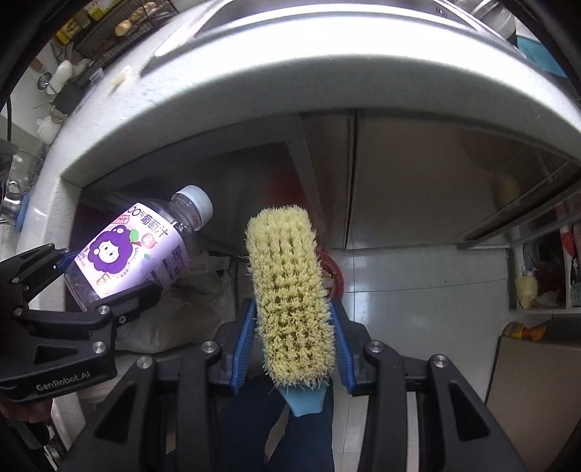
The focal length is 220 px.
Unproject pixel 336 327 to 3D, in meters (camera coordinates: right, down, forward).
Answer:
(0.019, 0.035, 0.091)

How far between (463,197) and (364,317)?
0.575 m

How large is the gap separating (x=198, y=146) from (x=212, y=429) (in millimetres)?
215

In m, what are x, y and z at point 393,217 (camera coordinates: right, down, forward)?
(0.221, -0.066, 0.455)

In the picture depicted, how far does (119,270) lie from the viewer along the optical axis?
0.110m

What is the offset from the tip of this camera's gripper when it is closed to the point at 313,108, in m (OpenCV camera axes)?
(0.014, -0.138, 0.011)

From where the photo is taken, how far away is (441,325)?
69.7cm

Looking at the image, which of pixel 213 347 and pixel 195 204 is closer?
pixel 213 347

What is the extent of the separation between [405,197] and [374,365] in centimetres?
35.2

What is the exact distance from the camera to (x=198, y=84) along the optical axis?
0.115m

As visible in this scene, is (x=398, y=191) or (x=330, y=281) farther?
(x=330, y=281)

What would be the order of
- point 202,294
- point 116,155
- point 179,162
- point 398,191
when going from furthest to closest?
point 202,294 → point 398,191 → point 179,162 → point 116,155

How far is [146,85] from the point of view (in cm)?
14.5

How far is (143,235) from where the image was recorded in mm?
129

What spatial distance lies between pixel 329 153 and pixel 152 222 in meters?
0.195

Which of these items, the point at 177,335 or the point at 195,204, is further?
the point at 177,335

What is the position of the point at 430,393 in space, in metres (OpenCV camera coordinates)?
(0.048, 0.051, 0.054)

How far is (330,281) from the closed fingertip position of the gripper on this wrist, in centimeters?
64.0

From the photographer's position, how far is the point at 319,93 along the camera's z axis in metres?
0.124

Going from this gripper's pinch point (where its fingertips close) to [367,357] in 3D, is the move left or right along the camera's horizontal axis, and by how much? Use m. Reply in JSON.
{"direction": "right", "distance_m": 0.026}

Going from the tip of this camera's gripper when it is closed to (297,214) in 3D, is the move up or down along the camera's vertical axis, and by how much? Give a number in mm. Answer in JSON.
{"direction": "up", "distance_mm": 54}

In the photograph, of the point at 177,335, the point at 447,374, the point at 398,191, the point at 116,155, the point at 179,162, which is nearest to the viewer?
the point at 447,374

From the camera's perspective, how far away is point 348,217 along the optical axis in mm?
462

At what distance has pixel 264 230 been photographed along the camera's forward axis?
111 millimetres

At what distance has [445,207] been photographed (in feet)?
1.242

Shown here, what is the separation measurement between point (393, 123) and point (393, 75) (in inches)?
3.09

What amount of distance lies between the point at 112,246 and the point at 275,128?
15.7 centimetres
